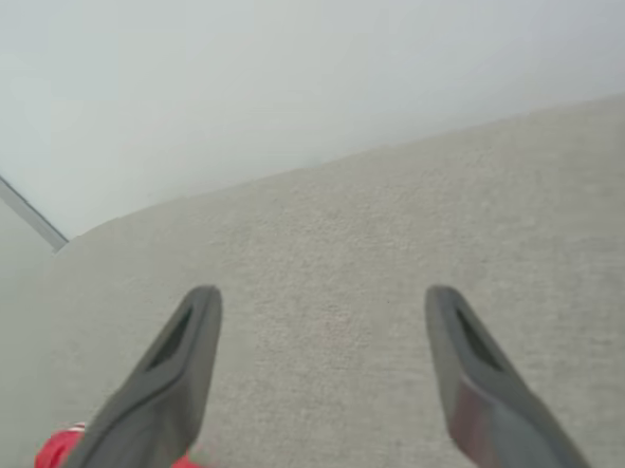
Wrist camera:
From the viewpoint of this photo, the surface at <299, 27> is 56.9 cm away.
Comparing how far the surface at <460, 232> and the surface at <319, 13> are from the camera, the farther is the surface at <319, 13>.
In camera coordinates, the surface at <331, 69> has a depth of 58.7 cm.
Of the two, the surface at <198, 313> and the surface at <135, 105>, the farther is the surface at <135, 105>.
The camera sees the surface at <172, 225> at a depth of 54.6 cm.
